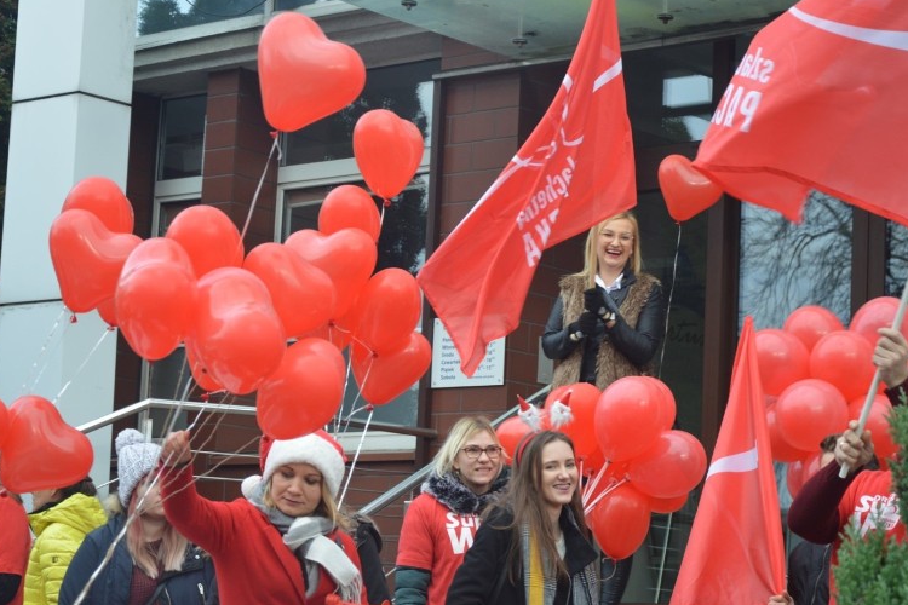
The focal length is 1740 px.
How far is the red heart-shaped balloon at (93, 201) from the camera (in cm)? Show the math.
Edges: (65, 197), (134, 226)
Physical size ≈ 30.6 cm
Size in the image = √((134 - 65)² + (226 - 197)²) = 75 px
Distance from the camera = focal length · physical size / size in the image = 1740 · 30.6 / 75 = 709.9 cm
